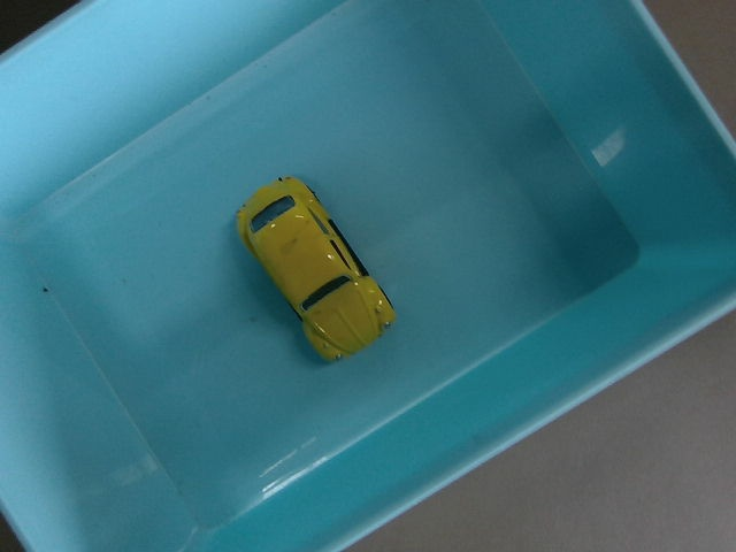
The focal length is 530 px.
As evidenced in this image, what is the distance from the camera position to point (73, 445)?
0.265 meters

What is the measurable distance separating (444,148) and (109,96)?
0.180m

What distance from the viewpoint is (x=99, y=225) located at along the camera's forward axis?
0.313 m

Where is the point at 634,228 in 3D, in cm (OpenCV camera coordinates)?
(14.9, -2.6, 29.9)

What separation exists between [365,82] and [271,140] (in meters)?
0.064

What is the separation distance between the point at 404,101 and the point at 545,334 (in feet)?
0.507

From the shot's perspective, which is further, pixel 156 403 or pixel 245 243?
pixel 156 403

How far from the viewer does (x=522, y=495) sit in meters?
0.309

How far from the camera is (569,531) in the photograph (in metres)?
0.307

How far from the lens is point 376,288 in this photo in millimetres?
291

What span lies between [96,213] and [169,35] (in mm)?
119

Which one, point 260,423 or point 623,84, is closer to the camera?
point 623,84

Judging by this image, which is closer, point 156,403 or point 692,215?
point 692,215

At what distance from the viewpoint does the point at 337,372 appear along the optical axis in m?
0.310

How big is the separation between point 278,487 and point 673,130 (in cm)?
27.3

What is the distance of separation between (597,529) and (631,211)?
7.23 inches

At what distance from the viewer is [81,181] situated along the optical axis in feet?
1.030

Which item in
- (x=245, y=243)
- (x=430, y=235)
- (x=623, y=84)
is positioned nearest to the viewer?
(x=623, y=84)

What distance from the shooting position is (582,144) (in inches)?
11.74

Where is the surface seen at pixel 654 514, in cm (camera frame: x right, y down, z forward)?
(16.5, 13.9, 30.6)

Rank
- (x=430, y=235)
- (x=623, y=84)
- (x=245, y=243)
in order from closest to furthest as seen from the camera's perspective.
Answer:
(x=623, y=84)
(x=245, y=243)
(x=430, y=235)

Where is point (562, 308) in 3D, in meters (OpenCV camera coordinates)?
(0.111, 0.020, 0.306)

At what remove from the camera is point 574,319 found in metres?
0.288
